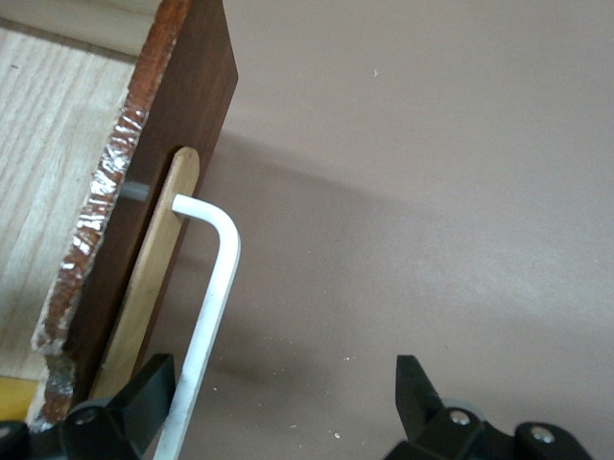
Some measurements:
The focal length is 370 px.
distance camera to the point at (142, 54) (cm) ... 12.3
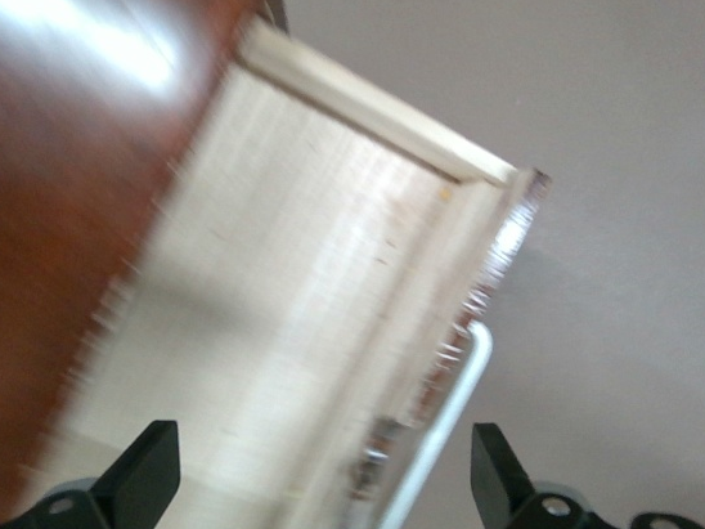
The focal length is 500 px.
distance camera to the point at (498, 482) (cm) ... 12.1
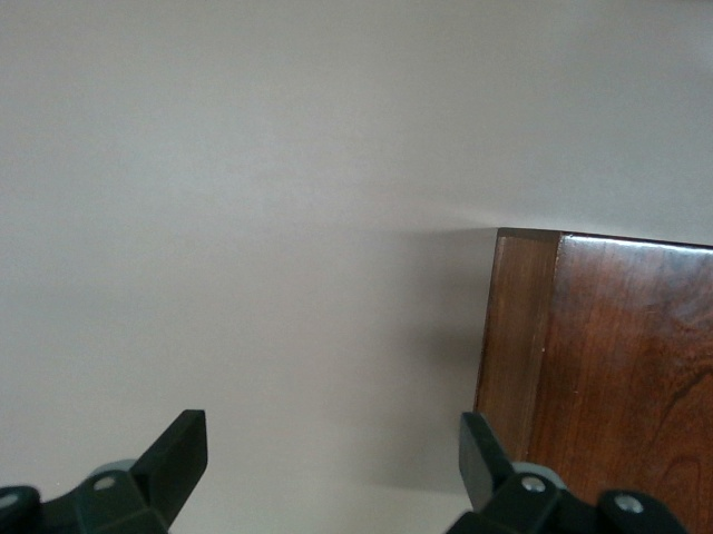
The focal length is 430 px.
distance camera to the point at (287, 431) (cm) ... 65.6
